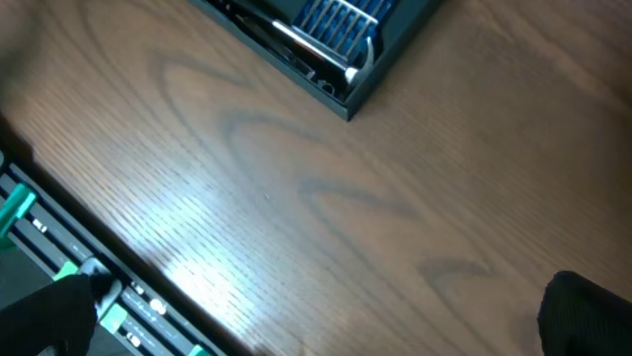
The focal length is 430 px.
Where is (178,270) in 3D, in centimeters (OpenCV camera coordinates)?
(-13.6, 9.1, 41.6)

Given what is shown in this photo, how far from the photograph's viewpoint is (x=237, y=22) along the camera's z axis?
1.264ft

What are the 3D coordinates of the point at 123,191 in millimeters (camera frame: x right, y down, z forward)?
(-194, 14, 419)

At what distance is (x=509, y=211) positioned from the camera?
39.5 cm

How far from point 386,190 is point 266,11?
0.667 ft

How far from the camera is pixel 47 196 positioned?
0.40 m

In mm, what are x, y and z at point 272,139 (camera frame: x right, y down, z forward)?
(-42, -38, 409)

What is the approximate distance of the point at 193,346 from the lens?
15.54 inches

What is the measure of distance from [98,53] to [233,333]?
0.31 metres

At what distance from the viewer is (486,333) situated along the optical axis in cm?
39.7

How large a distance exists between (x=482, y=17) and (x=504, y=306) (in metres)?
0.27

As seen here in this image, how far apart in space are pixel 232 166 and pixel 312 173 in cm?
7.8

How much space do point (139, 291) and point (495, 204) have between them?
34.1 cm

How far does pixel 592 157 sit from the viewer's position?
0.39m

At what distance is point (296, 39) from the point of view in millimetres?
386

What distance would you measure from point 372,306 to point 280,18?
28.4 centimetres

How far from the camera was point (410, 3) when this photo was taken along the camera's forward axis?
39.2 centimetres

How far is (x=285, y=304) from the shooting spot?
0.41 metres
